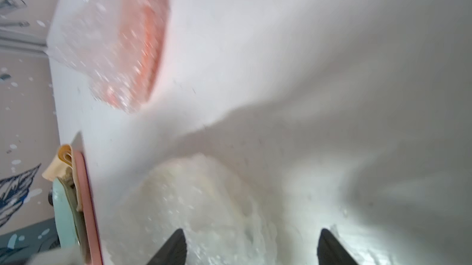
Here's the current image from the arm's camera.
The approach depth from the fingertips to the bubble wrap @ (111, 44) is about 13.8cm.
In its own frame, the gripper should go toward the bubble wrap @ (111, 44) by 13.4cm left and 6.7cm up.
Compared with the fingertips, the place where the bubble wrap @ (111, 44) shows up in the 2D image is higher.
